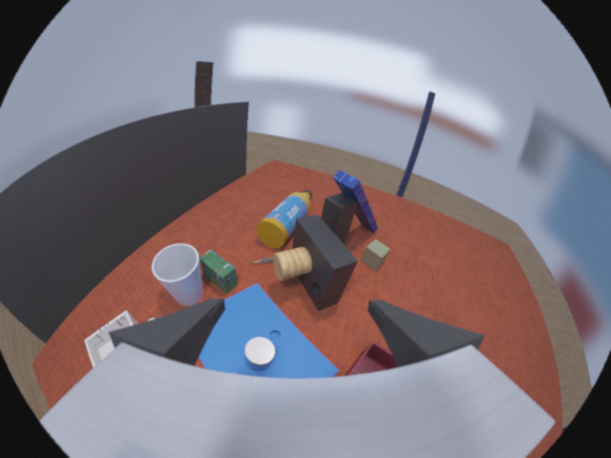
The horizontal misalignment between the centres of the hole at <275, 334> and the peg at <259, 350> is 4.0 centimetres.
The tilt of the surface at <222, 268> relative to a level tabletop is 1°.
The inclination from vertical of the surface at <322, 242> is 89°.
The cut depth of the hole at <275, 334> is 0.7 centimetres.
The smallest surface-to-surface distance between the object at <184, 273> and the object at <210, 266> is 1.3 centimetres.
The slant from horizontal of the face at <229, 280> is 90°.
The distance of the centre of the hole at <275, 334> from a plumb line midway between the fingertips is 6.2 centimetres.
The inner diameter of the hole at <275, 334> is 1.6 centimetres.
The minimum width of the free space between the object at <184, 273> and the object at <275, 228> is 15.2 centimetres.
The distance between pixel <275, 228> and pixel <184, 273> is 19.5 centimetres.
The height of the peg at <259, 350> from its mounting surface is 2.3 centimetres.
